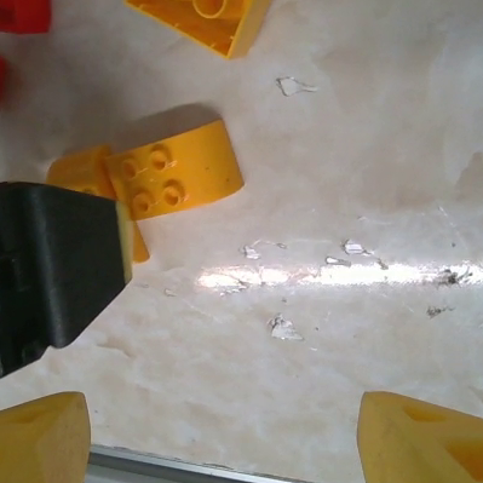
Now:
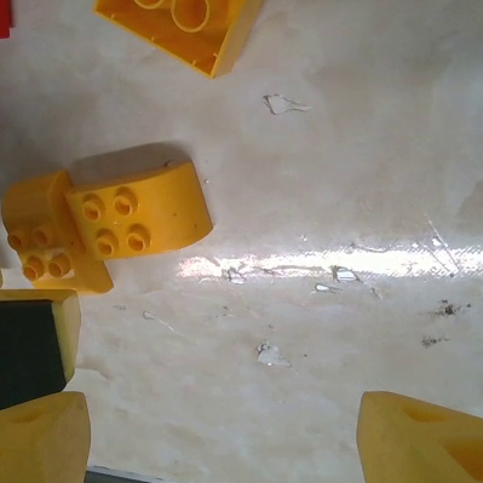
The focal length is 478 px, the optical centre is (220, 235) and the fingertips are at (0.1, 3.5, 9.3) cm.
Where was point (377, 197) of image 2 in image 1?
[381, 171]
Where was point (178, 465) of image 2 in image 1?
[195, 444]
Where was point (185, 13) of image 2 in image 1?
[205, 2]
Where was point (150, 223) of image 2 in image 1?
[184, 177]
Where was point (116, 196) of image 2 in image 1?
[152, 152]
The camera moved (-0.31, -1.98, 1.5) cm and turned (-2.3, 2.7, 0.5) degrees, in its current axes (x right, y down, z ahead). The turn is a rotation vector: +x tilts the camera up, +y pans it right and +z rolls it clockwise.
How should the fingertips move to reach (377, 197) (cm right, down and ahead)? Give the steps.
Same point in image 1: (381, 171)
Lens distortion: small
Without the rotation = (381, 171) rotated by (2.3, -2.7, -0.5) degrees = (357, 151)
Parallax in y = 151 - 197 = -46 px
Pixels from centre = 151 - 235 = -84 px
Depth = (focal length * move down - pixels from centre * move ahead) / parallax = (478 * (-1.98) - (-84) * 1.5) / (-46) = (-946.44 - (-126)) / (-46) = -820.44 / (-46) = 17.8 cm
Right of the camera = (x - centre x) * depth / focal length = (377 - 220) * 17.8 / 478 = 5.8 cm
Down from the camera = (y - centre y) * depth / focal length = (197 - 235) * 17.8 / 478 = -1.4 cm
Offset = (right, down, depth) - fingertips = (5.8, -1.4, 17.8) - (0.1, 3.5, 9.3) = (5.7, -4.9, 8.5) cm
Is that point where the fingertips would close? no
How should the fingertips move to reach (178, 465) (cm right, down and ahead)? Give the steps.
Same point in image 1: (195, 444)
Lens distortion: small
Without the rotation = (195, 444) rotated by (2.3, -2.7, -0.5) degrees = (175, 423)
Parallax in y = 423 - 465 = -42 px
Pixels from centre = 423 - 235 = 188 px
Depth = (focal length * move down - pixels from centre * move ahead) / parallax = (478 * (-1.98) - 188 * 1.5) / (-42) = (-946.44 - 282) / (-42) = -1228.44 / (-42) = 29.2 cm
Right of the camera = (x - centre x) * depth / focal length = (178 - 220) * 29.2 / 478 = -2.6 cm
Down from the camera = (y - centre y) * depth / focal length = (465 - 235) * 29.2 / 478 = 14.1 cm
Offset = (right, down, depth) - fingertips = (-2.6, 14.1, 29.2) - (0.1, 3.5, 9.3) = (-2.7, 10.6, 19.9) cm
Is that point where the fingertips would close? no
